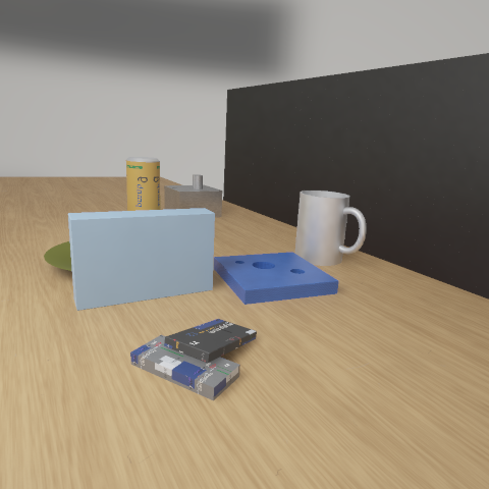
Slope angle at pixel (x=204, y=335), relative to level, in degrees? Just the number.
11

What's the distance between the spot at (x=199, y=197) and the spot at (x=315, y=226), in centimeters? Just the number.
34.6

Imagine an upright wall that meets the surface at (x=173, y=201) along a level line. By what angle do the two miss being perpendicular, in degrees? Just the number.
90

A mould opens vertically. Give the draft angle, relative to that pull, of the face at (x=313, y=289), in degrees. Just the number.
0

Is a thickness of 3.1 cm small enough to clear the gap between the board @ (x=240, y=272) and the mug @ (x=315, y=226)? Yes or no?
No

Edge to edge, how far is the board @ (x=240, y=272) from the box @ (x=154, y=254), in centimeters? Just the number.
2.3

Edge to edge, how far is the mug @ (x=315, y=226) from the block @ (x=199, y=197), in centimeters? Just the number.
28.8

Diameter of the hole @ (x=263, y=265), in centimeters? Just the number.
3.0

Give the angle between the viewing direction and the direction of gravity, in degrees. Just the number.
74

